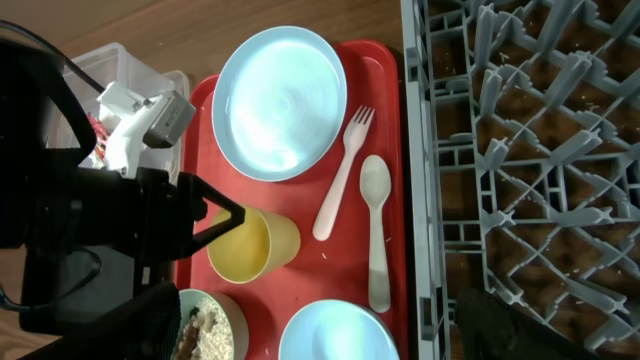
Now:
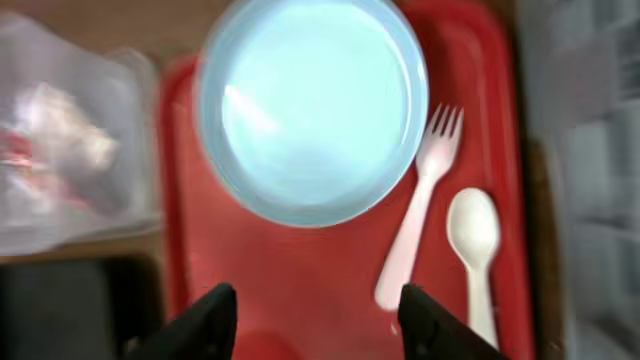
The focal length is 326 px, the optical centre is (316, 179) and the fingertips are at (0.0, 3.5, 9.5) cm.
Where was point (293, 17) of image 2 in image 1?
[274, 51]
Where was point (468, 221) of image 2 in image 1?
[372, 177]
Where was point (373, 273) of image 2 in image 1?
[313, 215]
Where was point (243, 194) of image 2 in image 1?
[235, 162]
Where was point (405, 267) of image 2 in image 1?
[333, 210]
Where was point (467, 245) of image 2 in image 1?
[370, 193]
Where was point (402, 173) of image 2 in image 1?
[331, 143]
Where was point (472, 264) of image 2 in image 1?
[373, 205]
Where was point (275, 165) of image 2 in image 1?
[258, 145]
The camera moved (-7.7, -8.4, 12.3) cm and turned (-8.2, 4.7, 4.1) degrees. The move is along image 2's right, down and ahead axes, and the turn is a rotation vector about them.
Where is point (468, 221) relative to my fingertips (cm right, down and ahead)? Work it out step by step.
In image 1: (372, 177)
Lens distortion: small
Corrected for the turn = (372, 177) rotated by (8.2, -4.7, -4.1) degrees = (343, 127)
Parallax in x = 343 − 468 = -125 px
Pixels from centre = 343 − 316 = 27 px
Depth = (focal length × move right − pixels from centre × move ahead) / parallax = (326 × (-7.7) − 27 × 12.3) / (-125) = (-2510.2 − 332.1) / (-125) = -2842.3 / (-125) = 22.7 cm
Right of the camera = (x − centre x) × depth / focal length = (468 − 316) × 22.7 / 326 = 10.6 cm
Down from the camera = (y − centre y) × depth / focal length = (221 − 179) × 22.7 / 326 = 2.9 cm
From the fingertips = (right, down, depth) − fingertips = (10.6, 2.9, 22.7) − (0.0, 3.5, 9.5) = (10.6, -0.6, 13.2) cm
Between the fingers? no
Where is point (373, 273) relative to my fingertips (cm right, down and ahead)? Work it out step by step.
In image 1: (313, 215)
Lens distortion: small
Corrected for the turn = (313, 215) rotated by (8.2, -4.7, -4.1) degrees = (287, 169)
Parallax in y = 169 − 273 = -104 px
Pixels from centre = 169 − 179 = -10 px
Depth = (focal length × move down − pixels from centre × move ahead) / parallax = (326 × (-8.4) − (-10) × 12.3) / (-104) = (-2738.4 − (-123)) / (-104) = -2615.4 / (-104) = 25.1 cm
Right of the camera = (x − centre x) × depth / focal length = (373 − 316) × 25.1 / 326 = 4.4 cm
Down from the camera = (y − centre y) × depth / focal length = (273 − 179) × 25.1 / 326 = 7.2 cm
From the fingertips = (right, down, depth) − fingertips = (4.4, 7.2, 25.1) − (0.0, 3.5, 9.5) = (4.4, 3.7, 15.6) cm
Between the fingers? no
